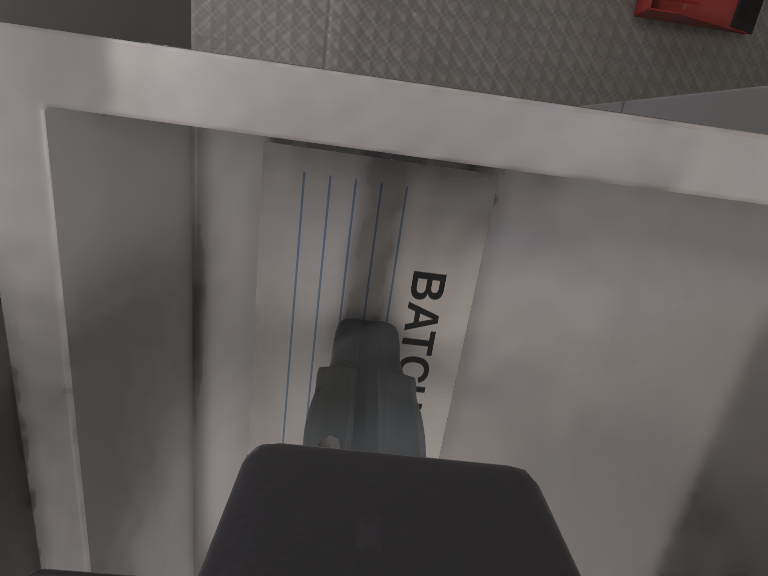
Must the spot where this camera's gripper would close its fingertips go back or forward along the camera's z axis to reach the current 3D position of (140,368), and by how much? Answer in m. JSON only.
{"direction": "back", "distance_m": 0.040}

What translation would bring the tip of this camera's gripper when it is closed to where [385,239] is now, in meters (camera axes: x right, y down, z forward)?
(0.007, -0.036, -0.012)

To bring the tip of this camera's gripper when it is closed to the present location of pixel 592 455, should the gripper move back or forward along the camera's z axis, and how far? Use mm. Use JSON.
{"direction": "forward", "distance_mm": 22}

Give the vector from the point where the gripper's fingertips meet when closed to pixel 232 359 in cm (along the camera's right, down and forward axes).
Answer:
(-5.0, 0.7, 0.4)

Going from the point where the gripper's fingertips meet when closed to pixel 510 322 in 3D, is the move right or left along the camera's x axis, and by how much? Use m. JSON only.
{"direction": "right", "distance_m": 0.053}

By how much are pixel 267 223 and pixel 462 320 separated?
7.6 centimetres

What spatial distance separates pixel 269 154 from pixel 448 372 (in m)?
0.099

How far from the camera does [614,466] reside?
0.192m

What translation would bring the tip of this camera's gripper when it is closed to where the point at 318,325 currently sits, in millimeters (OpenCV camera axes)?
(-17, -6, -2)

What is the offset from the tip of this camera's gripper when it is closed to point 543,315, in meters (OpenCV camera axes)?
(0.065, -0.009, 0.001)

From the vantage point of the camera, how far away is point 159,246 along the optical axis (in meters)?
0.131

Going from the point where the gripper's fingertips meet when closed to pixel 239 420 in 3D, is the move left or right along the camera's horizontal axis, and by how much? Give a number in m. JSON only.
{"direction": "left", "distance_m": 0.050}

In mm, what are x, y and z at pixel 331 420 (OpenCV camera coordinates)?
(-12, 30, 104)

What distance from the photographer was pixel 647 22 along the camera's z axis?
78.7cm

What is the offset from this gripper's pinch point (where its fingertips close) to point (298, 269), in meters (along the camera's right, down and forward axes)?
(-0.023, -0.026, -0.010)

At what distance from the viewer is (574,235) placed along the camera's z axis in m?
0.159

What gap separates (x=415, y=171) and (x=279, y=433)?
112mm

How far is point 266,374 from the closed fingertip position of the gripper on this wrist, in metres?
0.039

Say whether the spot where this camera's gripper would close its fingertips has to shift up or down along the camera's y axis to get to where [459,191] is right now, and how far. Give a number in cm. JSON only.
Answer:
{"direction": "up", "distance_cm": 5.1}

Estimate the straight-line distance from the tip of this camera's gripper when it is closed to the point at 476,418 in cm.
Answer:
5.6
